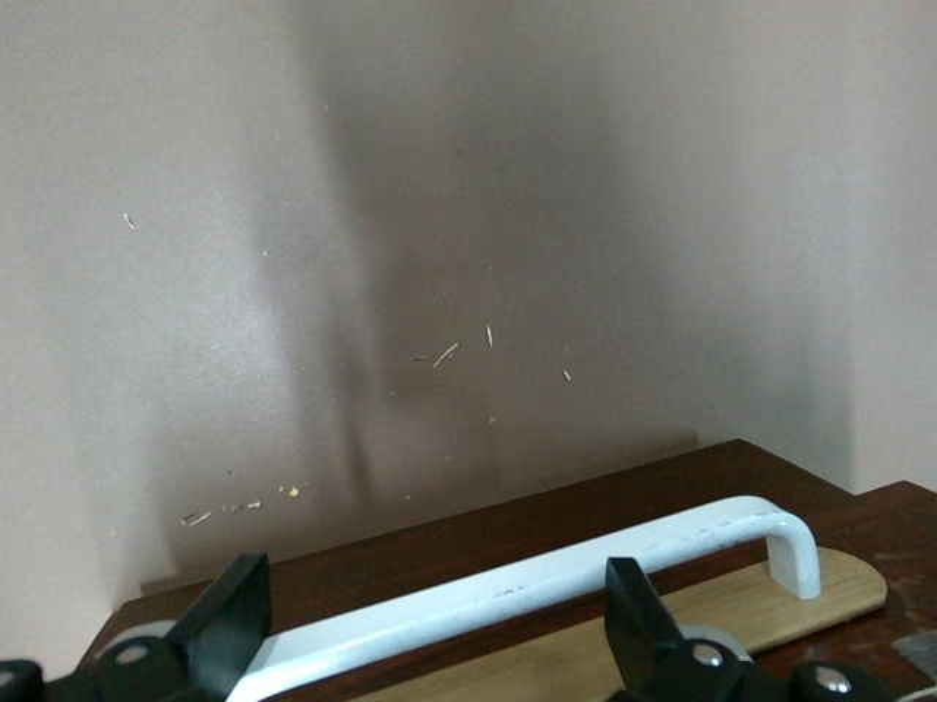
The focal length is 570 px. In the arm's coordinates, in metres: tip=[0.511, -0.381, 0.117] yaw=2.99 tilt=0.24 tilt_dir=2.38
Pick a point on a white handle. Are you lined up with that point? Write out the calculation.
White handle: pixel (314, 651)
Where the gripper would land: (402, 426)
Error right in the picture ≈ -0.035 m
Error up in the picture ≈ -0.011 m
Picture right, in the arm's axes = (cos(yaw), sin(yaw)) = (cos(2.99), sin(2.99)) = (-0.989, 0.151)
Picture up, in the arm's axes = (-sin(yaw), cos(yaw)) = (-0.151, -0.989)
Move = error right · picture right + error up · picture up = -0.035 · (-0.989, 0.151) + (-0.011) · (-0.151, -0.989) = (0.036, 0.006) m
Target = tip + move = (0.511, -0.381) + (0.036, 0.006) = (0.547, -0.375) m
Distance to move = √(0.036² + 0.006²) = 0.036 m
Lined up (within 0.02 m)? 0.036 ≥ 0.02, so no
